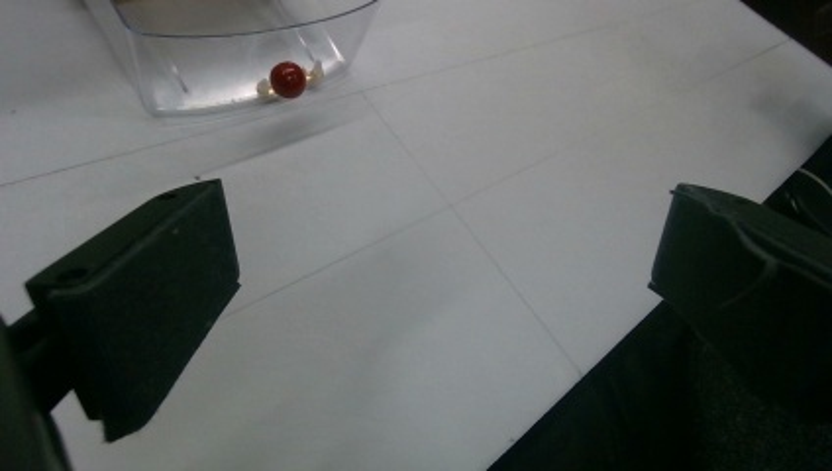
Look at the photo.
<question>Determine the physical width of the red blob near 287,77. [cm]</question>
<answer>1.6</answer>
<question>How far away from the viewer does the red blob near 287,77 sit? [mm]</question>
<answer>201</answer>
